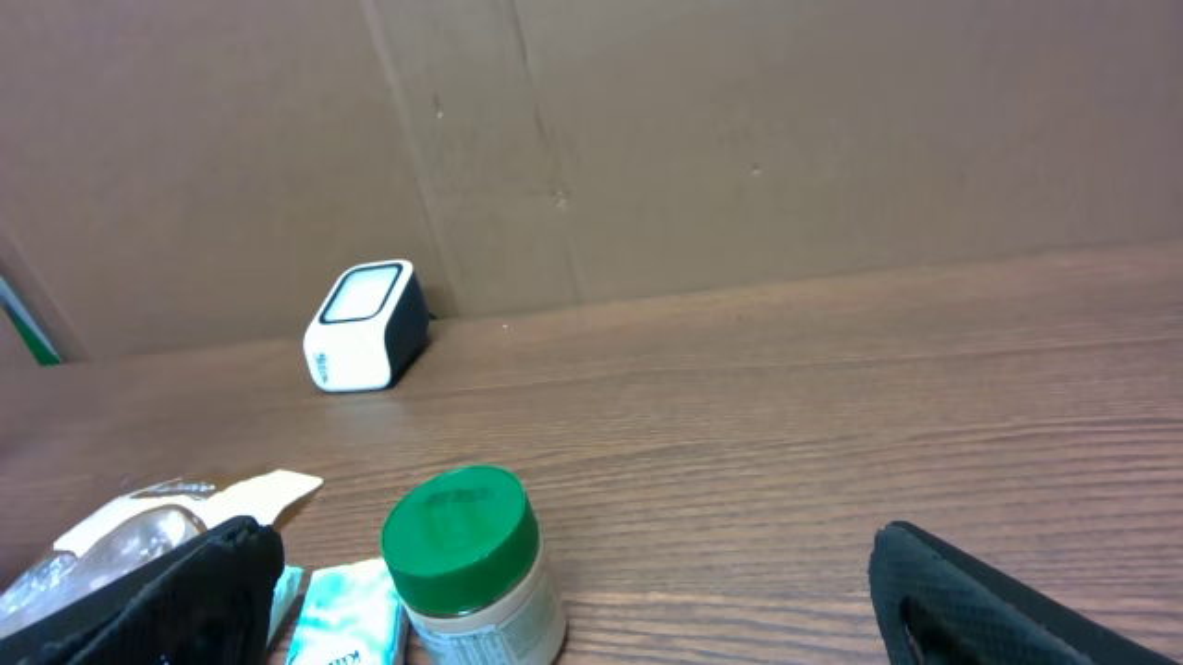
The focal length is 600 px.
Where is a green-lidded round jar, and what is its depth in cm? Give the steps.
Pixel: (463, 536)
Endpoints: (401, 596), (544, 553)
Size in pixels = sqrt((544 - 401)^2 + (596 - 553)^2) = 149 px
Real size: about 6.2 cm
Depth = focal length * real size / size in pixels = 600 * 6.2 / 149 = 25.0 cm
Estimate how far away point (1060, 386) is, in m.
0.381
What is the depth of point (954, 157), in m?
0.521
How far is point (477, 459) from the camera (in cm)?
43.8
